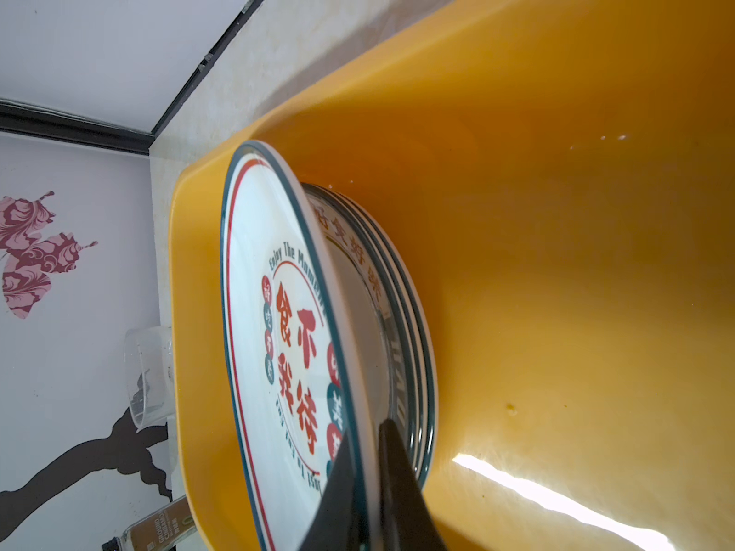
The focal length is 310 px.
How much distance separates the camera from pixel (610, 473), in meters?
0.116
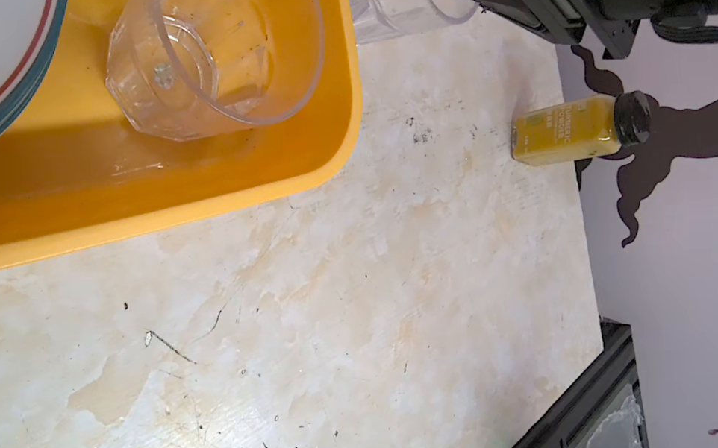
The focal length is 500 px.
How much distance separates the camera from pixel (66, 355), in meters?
0.227
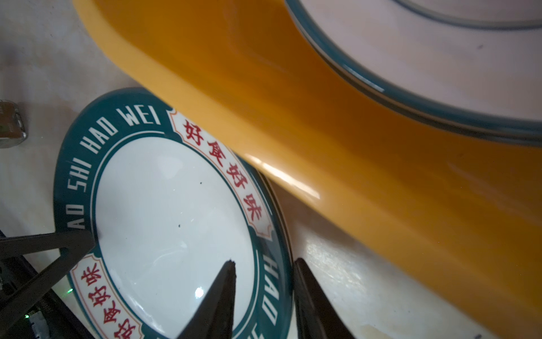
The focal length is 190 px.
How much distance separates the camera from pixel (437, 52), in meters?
0.070
